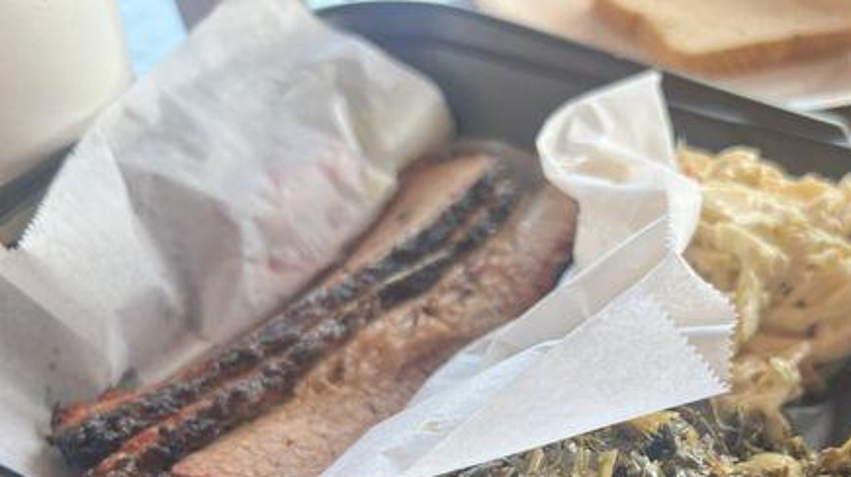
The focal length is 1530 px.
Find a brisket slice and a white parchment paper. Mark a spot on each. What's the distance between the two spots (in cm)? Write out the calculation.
Brisket slice: at (333, 294), depth ≈ 37.3 cm
White parchment paper: at (572, 329), depth ≈ 33.1 cm
Gap across the image ≈ 5.8 cm
Depth gap = 37.3 - 33.1 = 4.2 cm
Total distance = sqrt(gap across the image^2 + depth gap^2) = sqrt(5.8^2 + 4.2^2) = 7.2 cm
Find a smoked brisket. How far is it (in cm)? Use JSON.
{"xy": [323, 360], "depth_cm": 36.1}
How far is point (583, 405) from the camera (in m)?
0.293
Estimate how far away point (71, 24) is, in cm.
36.4
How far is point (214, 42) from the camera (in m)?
0.407
